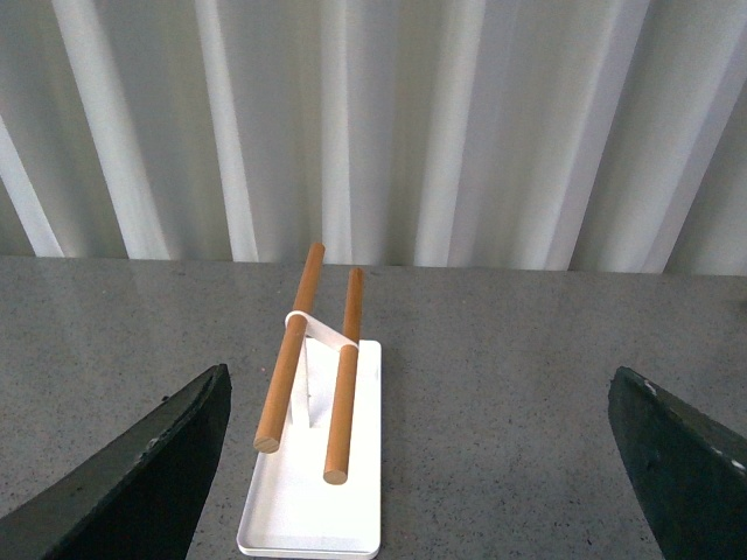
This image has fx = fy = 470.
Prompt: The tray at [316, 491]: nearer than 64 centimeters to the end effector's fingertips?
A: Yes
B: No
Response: A

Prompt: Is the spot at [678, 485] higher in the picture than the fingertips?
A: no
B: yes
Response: A

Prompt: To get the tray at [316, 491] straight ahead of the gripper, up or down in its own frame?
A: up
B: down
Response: B

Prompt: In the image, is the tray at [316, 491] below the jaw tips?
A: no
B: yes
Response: B

